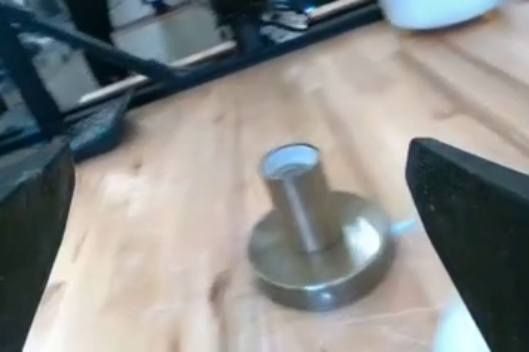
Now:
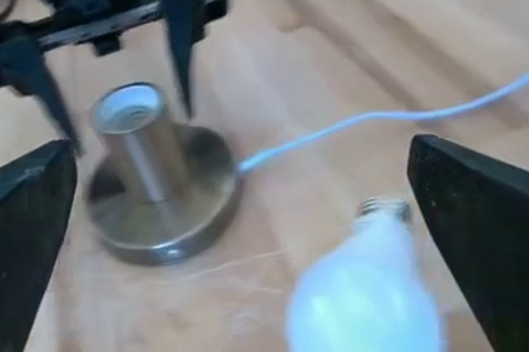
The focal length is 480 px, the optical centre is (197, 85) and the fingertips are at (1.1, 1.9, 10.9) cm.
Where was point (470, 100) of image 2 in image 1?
out of view
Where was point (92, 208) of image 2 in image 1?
[254, 256]
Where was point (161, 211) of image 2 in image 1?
[315, 260]
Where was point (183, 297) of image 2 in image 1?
[335, 339]
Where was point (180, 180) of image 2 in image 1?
[335, 235]
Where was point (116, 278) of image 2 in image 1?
[275, 318]
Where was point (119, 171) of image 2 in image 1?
[280, 222]
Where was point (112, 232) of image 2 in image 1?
[271, 275]
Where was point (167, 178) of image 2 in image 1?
[321, 232]
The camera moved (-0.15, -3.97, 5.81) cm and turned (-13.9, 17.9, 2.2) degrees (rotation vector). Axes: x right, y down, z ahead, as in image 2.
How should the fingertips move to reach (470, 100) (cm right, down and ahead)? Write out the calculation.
Match in image 1: out of view, so can't triangulate
Depth ≈ 30.9 cm
Right of the camera = (x - centre x) * depth / focal length = (470 - 197) * 30.9 / 480 = 17.6 cm
Down from the camera = (y - centre y) * depth / focal length = (100 - 85) * 30.9 / 480 = 1.0 cm
From the fingertips = (right, down, depth) - fingertips = (17.6, 1.0, 30.9) - (1.1, 1.9, 10.9) = (16.5, -0.9, 20.0) cm
Between the fingers? no
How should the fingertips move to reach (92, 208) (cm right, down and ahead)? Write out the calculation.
Match in image 1: (254, 256)
Lens distortion: small
Corrected for the turn = (254, 256) rotated by (13.9, -17.9, -2.2) degrees = (107, 134)
Shift in y = 134 - 208 = -74 px
Pixels from centre = 134 - 85 = 49 px
Depth = (focal length * move down - pixels from centre * move ahead) / shift = (480 * (-3.97) - 49 * 5.81) / (-74) = (-1905.6 - 284.69) / (-74) = -2190.29 / (-74) = 29.6 cm
Right of the camera = (x - centre x) * depth / focal length = (92 - 197) * 29.6 / 480 = -6.5 cm
Down from the camera = (y - centre y) * depth / focal length = (208 - 85) * 29.6 / 480 = 7.6 cm
From the fingertips = (right, down, depth) - fingertips = (-6.5, 7.6, 29.6) - (1.1, 1.9, 10.9) = (-7.6, 5.7, 18.7) cm
Between the fingers? no
